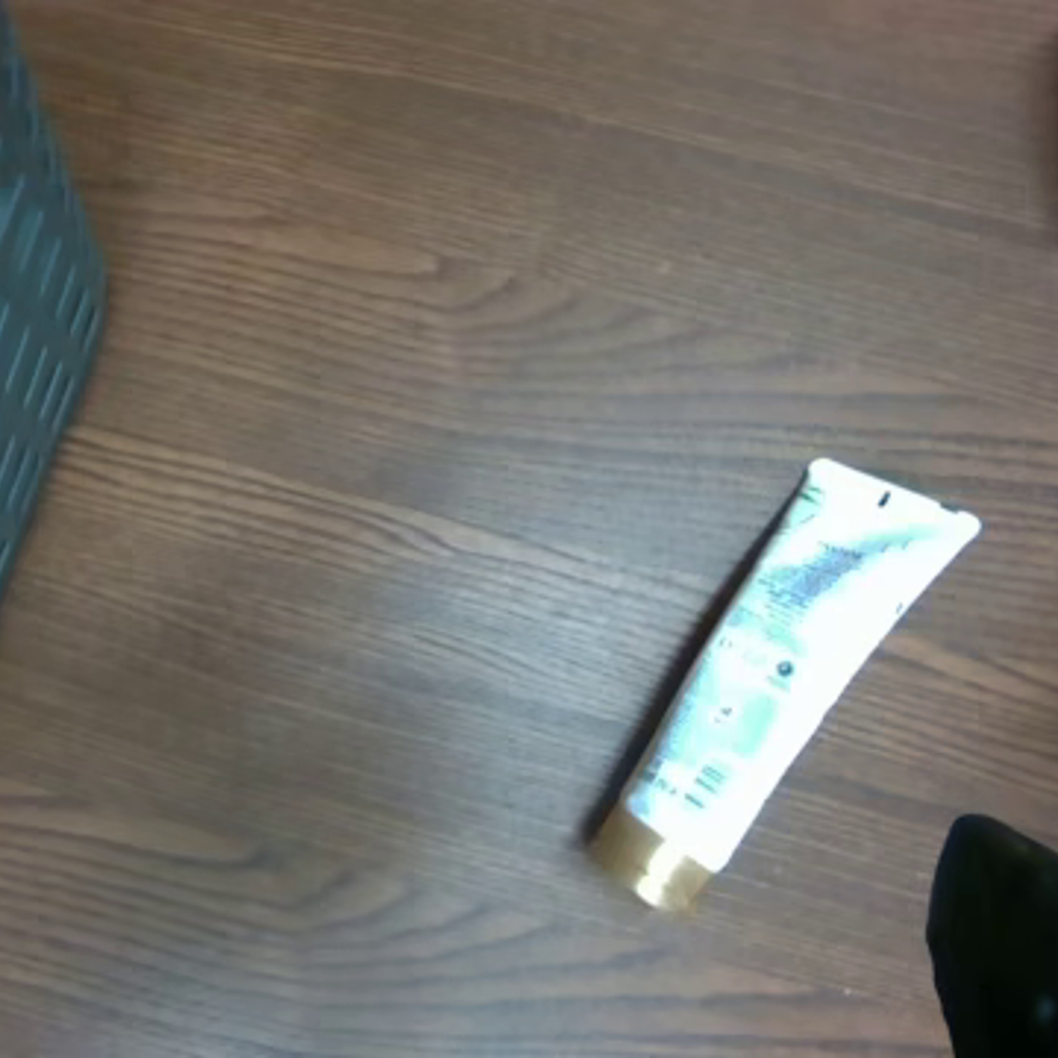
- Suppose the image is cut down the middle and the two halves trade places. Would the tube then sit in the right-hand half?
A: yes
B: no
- B
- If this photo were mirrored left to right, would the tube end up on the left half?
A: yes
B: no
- A
